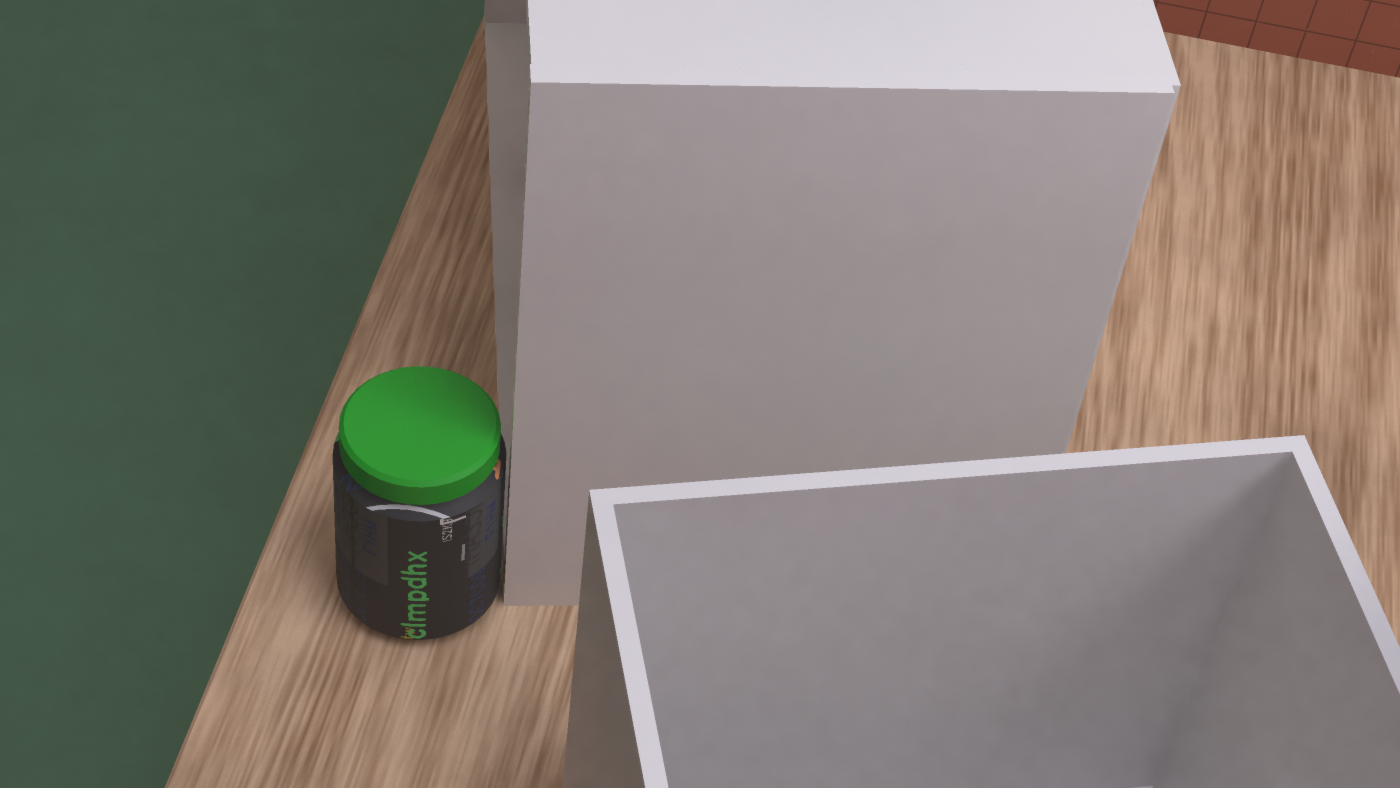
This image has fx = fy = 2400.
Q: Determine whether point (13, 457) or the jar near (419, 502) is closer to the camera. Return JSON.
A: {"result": "jar near (419, 502)"}
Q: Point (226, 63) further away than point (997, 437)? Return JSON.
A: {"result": true}
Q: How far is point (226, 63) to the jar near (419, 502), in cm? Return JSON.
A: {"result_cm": 139.6}
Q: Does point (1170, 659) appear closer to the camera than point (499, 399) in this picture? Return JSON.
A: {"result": true}
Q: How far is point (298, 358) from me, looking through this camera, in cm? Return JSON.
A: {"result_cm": 203.0}
